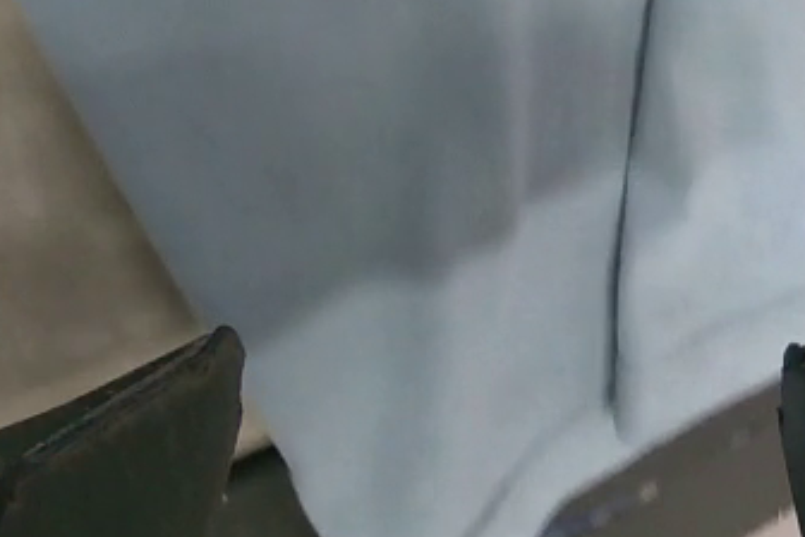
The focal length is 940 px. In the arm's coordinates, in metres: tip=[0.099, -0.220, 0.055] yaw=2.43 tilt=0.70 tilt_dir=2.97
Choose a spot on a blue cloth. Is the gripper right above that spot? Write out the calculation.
Blue cloth: at (525, 32)
Going straight down, the gripper lands at: (375, 238)
Offset right in the picture: about 0.034 m
Offset up in the picture: about 0.035 m
Picture right, in the arm's axes = (cos(yaw), sin(yaw)) = (cos(2.43), sin(2.43)) = (-0.757, 0.653)
Picture up, in the arm's axes = (-sin(yaw), cos(yaw)) = (-0.653, -0.757)
Move = offset right * picture right + offset up * picture up = 0.034 * (-0.757, 0.653) + 0.035 * (-0.653, -0.757) = (-0.049, -0.004) m
New position = tip + move = (0.099, -0.220) + (-0.049, -0.004) = (0.050, -0.224) m
Distance to move = sqrt((-0.049)^2 + (-0.004)^2) = 0.049 m
Lined up (within 0.02 m)? 0.049 >= 0.02, so no
